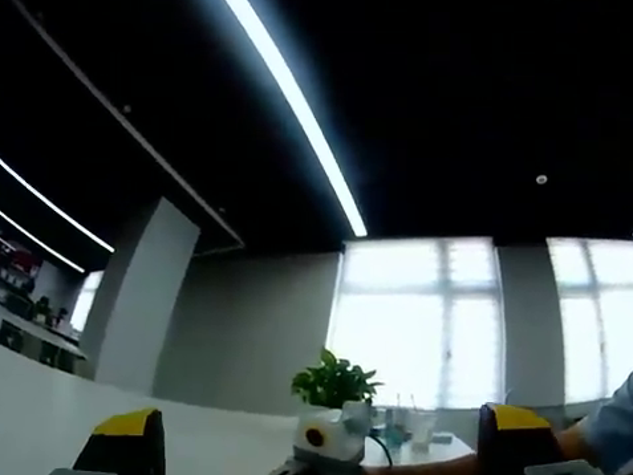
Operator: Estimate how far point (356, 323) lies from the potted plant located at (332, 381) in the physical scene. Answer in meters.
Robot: 1.67 m
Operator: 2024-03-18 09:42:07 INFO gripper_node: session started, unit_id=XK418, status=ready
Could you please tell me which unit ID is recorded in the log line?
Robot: The unit ID recorded in the log line is XK418.
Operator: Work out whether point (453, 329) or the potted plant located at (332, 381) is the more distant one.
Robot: The more distant is point (453, 329).
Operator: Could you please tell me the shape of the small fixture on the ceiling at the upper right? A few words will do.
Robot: Round, like a small disc
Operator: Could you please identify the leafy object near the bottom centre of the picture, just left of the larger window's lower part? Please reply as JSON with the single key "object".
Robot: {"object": "plant"}
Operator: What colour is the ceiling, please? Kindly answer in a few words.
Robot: Black or very dark
